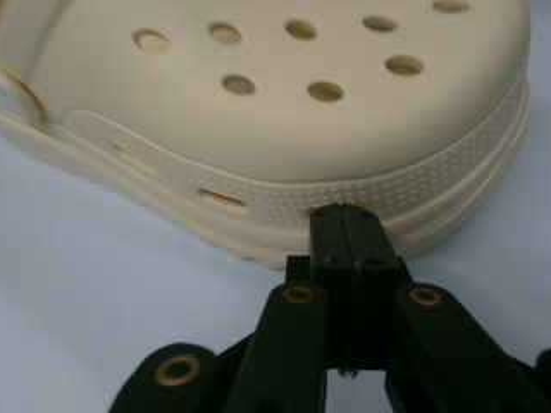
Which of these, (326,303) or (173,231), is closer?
(326,303)

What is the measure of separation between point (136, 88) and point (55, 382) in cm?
11.2

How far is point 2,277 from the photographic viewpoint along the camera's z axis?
0.173 meters

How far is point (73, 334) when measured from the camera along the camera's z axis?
0.154 metres

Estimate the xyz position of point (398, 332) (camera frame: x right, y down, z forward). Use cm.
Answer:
(2.3, 2.4, 6.8)

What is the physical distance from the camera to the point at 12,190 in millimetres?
199

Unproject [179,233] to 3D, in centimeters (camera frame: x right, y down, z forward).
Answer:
(-4.1, 1.2, 16.7)

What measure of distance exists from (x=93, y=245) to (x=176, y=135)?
0.314ft

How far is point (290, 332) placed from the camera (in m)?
0.061

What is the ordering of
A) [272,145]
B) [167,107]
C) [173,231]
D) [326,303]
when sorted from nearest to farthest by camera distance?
[326,303], [272,145], [167,107], [173,231]

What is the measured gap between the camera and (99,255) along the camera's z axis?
16.9cm

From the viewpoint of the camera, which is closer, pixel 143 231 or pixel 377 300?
pixel 377 300

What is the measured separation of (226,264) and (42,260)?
0.086 metres

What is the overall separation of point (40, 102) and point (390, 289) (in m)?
0.152

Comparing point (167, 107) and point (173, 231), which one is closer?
point (167, 107)

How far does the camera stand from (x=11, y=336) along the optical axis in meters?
0.158

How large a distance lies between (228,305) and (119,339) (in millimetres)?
44

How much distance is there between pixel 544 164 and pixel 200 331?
162 millimetres

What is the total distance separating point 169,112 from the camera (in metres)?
0.120

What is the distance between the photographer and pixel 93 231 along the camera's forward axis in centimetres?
17.6

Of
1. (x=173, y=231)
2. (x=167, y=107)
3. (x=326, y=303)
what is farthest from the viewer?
(x=173, y=231)

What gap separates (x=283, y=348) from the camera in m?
0.057

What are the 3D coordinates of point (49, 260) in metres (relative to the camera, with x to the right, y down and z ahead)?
(-0.100, 0.024, 0.174)
